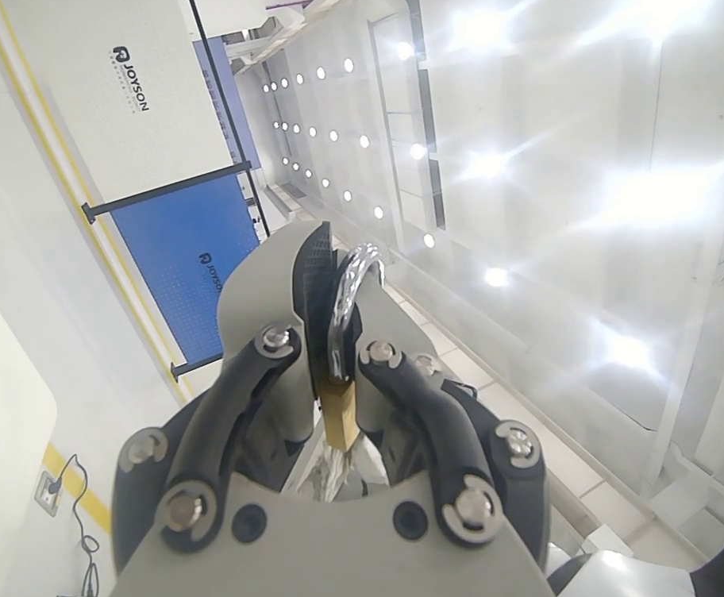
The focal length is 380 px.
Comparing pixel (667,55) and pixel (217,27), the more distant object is pixel (217,27).
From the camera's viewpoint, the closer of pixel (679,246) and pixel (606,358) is pixel (679,246).
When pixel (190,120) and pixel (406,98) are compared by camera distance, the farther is pixel (406,98).
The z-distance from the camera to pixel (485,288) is twenty-four feet.
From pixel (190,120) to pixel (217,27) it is eighteen feet.
